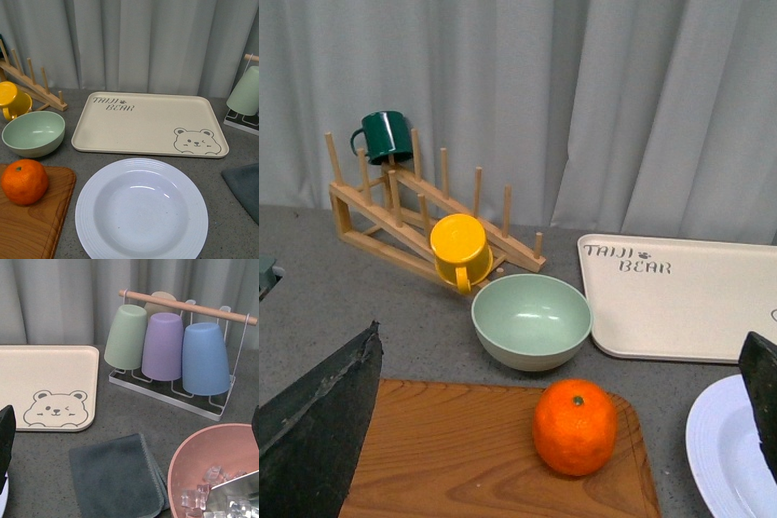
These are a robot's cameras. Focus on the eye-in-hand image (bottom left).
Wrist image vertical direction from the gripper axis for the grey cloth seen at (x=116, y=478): down
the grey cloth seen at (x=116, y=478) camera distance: 399 mm
